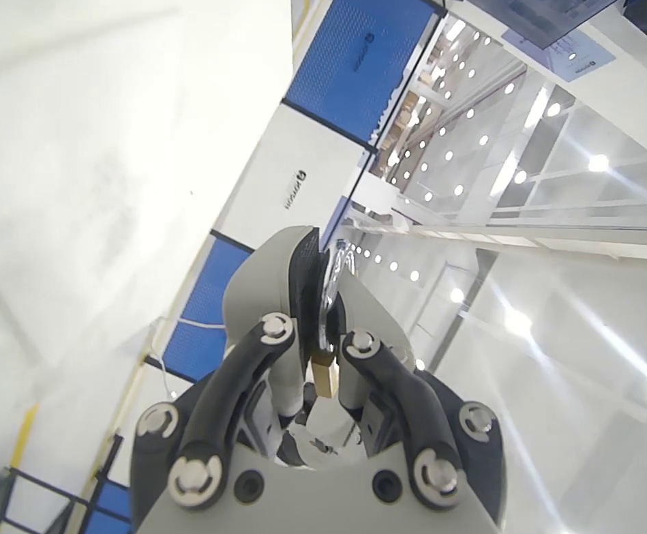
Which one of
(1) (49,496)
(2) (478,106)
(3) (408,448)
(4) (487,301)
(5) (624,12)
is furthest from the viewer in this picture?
(2) (478,106)

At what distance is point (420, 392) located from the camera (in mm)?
76

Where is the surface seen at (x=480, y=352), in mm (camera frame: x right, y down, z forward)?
(2159, 1169, 4426)

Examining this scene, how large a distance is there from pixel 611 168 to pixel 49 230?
15.951 ft

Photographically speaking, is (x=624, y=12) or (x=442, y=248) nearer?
(x=624, y=12)

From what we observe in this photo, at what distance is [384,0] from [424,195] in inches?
134.83

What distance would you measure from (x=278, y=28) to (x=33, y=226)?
1.342 feet

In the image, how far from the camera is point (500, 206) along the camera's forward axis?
4.50 metres

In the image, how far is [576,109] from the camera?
149.29 inches

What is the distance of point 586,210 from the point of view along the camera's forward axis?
142.35 inches

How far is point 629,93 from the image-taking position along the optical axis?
247.6cm

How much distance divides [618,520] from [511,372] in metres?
1.73

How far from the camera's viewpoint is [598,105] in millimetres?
2826

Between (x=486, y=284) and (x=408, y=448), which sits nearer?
(x=408, y=448)

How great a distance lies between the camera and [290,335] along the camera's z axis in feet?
0.29

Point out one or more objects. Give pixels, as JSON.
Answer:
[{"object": "brass lock", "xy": [324, 380]}]

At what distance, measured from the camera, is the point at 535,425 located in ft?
12.34

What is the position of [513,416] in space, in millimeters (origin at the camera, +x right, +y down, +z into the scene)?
(2354, 1857, 3966)
